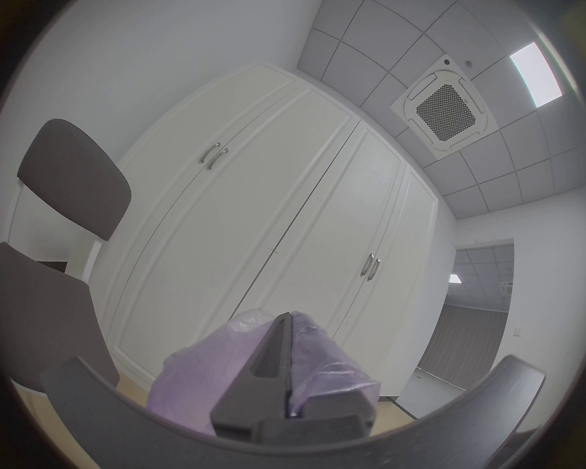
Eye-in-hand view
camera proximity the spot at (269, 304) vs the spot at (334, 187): spot at (269, 304)
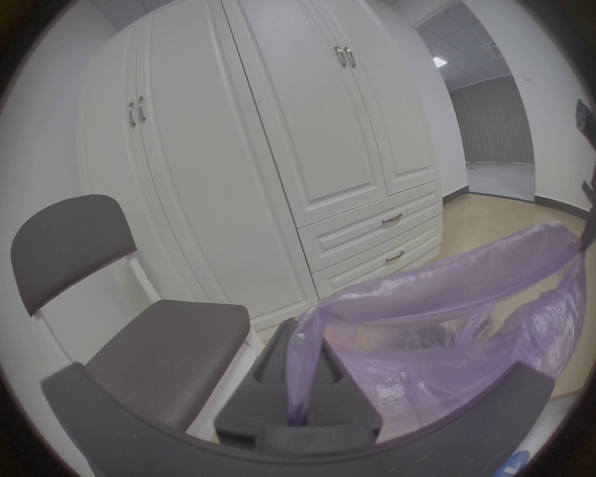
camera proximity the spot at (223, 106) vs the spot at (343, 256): spot at (223, 106)
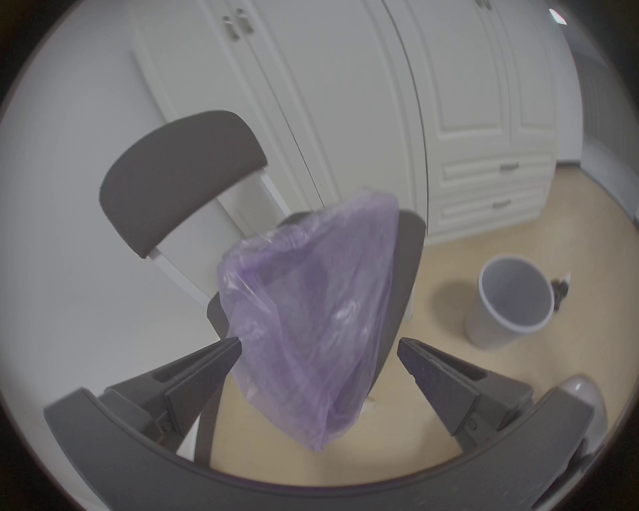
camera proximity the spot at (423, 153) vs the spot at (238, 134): spot at (238, 134)
